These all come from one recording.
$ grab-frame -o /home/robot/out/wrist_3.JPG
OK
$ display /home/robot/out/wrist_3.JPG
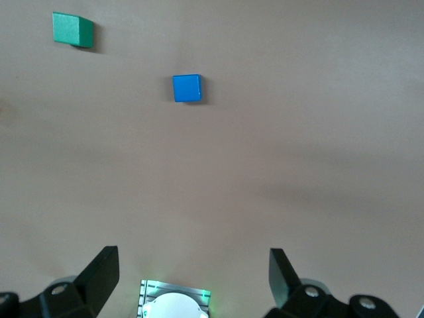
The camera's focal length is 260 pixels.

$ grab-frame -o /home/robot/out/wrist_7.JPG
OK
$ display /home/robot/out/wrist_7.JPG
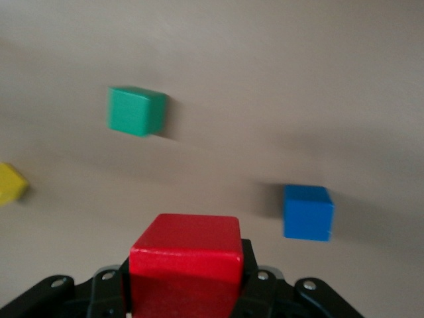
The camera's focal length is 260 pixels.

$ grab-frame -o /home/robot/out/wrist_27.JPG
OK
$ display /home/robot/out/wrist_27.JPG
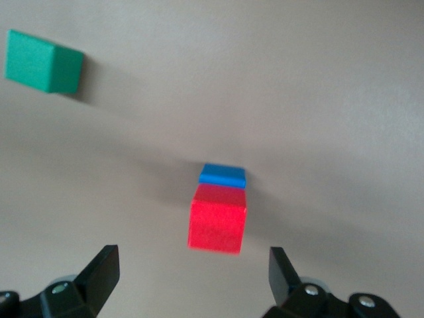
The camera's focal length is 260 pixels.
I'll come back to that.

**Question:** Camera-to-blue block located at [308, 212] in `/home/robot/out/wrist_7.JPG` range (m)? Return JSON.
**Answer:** {"result_m": 0.288}

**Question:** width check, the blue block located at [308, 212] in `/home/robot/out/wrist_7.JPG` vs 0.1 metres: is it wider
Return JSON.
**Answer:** {"result": false}

